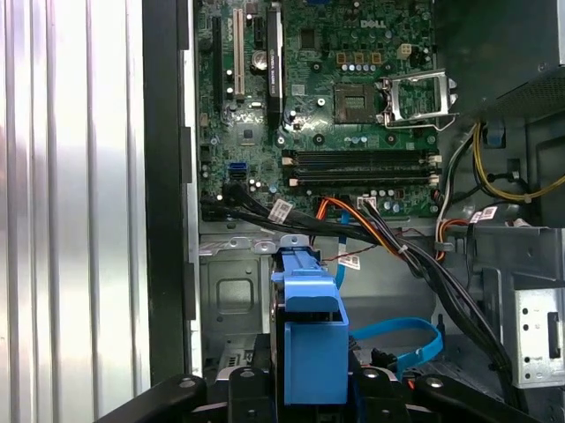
how far is the surface at (x=118, y=126) from the surface at (x=372, y=218) in real life
(in centimetres) A rough figure will do. Spell it out. twenty-seven centimetres
how far is the surface at (x=88, y=241) from the surface at (x=411, y=156) in real life
(in centimetres) A rough figure will do. Spell it out. thirty-four centimetres
how far is the surface at (x=86, y=140) from the surface at (x=27, y=360) in real life
(in centimetres) A rough figure will do. Spell it out. twenty-three centimetres
So how far away from us is the surface at (x=86, y=140) in this picture, in centimetres? A rough figure will do. Spell it out. thirty-six centimetres
How far into the scene is the surface at (x=411, y=156), counting from the camera, in centimetres? A rough figure will do. Spell it out. thirty-five centimetres
What's the distance from my viewpoint to the surface at (x=88, y=241), in centimetres? A rough figure will do. Spell it out. thirty-six centimetres
What's the depth of the surface at (x=372, y=218) in this frame, in centimetres? A rough figure will do. Spell it out. thirty-one centimetres
What distance separates the surface at (x=30, y=359) from the camera, in centimetres? A rough figure will do. Spell it out. thirty-five centimetres
